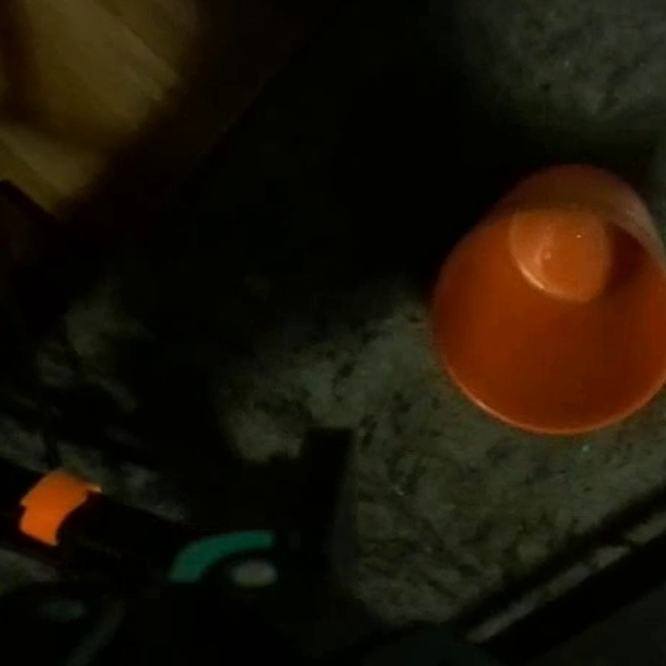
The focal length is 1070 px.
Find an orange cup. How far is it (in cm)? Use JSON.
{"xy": [554, 319], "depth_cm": 38.6}
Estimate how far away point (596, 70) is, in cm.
37.5
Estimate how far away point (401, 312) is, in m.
0.428
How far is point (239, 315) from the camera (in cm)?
44.3
